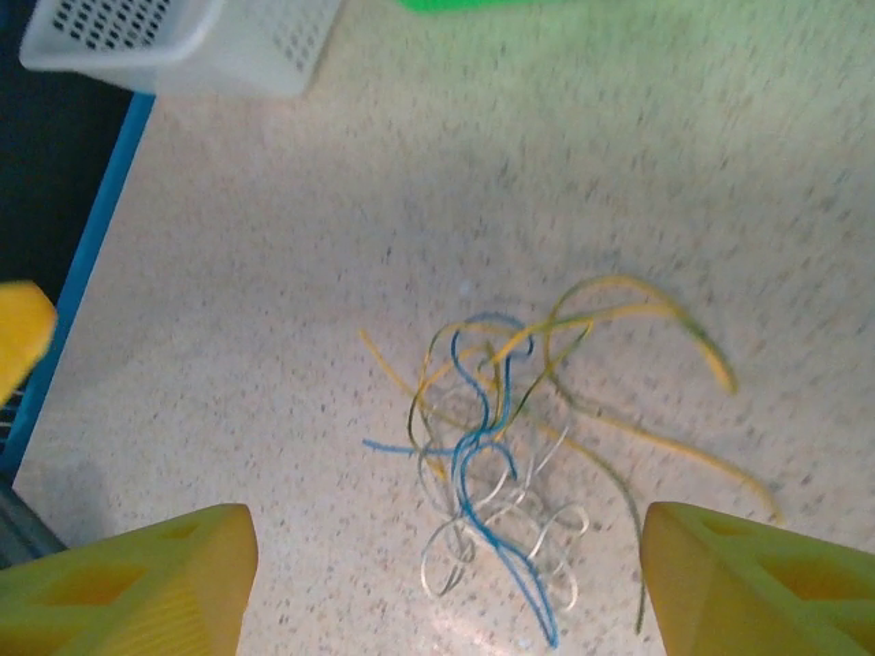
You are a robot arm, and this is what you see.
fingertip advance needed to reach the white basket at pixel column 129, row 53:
13.4 inches.
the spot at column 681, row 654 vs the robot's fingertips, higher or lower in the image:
Lower.
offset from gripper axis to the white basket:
Left by 8.5 inches and up by 3.3 inches.
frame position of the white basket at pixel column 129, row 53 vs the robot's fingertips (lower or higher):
Higher.
